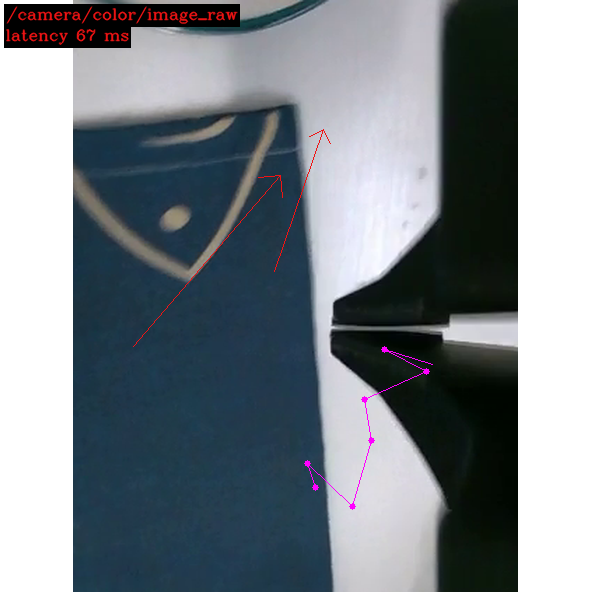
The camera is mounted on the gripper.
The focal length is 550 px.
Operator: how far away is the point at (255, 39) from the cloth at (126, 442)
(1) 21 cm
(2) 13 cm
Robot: (1)
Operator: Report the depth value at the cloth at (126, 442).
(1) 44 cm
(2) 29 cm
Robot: (2)
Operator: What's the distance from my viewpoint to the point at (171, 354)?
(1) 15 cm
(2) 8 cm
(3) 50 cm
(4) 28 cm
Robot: (4)
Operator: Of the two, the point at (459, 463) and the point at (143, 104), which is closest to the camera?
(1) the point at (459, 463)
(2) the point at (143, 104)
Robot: (1)
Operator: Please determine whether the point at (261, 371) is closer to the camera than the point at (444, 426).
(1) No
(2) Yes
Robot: (1)
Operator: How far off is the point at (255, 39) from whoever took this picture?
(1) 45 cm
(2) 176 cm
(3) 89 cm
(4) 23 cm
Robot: (4)
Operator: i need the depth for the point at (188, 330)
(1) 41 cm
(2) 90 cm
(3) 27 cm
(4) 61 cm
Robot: (3)
